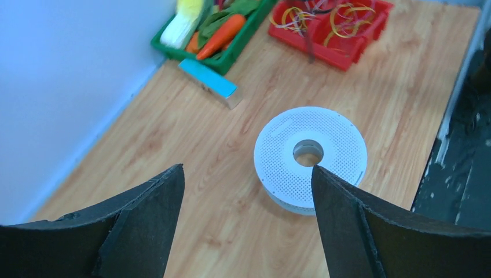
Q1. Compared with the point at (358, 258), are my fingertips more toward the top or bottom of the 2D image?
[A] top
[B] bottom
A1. A

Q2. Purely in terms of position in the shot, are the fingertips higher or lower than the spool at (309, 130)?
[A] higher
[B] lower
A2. B

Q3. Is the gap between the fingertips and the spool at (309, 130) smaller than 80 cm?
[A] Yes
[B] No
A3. A

